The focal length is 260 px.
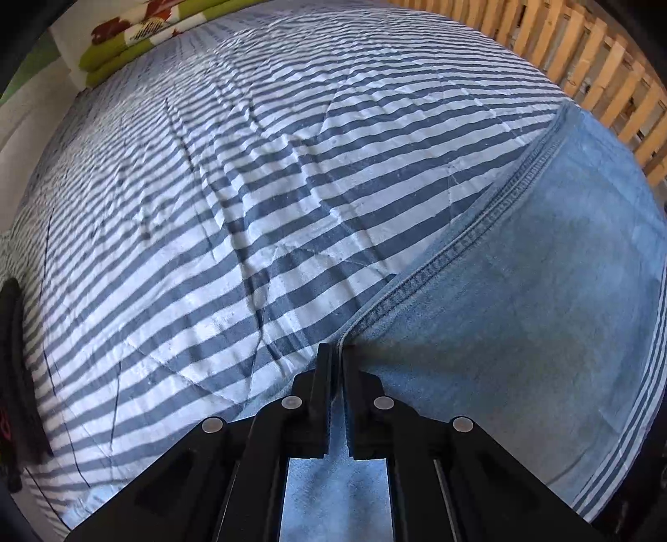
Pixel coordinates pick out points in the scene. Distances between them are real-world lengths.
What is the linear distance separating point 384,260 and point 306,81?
0.725ft

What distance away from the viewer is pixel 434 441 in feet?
0.197

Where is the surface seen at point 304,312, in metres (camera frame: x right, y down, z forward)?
(-0.017, 0.017, 0.139)

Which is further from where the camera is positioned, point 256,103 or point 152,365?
point 256,103

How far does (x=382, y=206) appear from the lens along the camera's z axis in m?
0.158

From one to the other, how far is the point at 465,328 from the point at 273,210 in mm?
136

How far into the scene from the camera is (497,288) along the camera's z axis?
127 millimetres

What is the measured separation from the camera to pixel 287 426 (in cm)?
6.6

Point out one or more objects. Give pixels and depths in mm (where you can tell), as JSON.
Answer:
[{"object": "wooden slatted rail", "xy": [584, 62]}, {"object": "striped bed cover", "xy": [208, 208], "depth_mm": 162}]

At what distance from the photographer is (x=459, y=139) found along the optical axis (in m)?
0.179

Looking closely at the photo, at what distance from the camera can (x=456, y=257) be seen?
0.131 metres

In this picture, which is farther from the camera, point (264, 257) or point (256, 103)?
point (256, 103)

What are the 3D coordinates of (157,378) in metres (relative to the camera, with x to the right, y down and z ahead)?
(-0.117, 0.064, 0.128)

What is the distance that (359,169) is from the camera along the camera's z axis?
169 millimetres

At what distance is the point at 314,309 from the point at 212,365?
0.229 ft

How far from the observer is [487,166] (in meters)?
0.169

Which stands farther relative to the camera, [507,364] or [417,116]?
[417,116]

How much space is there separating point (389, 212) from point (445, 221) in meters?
0.038
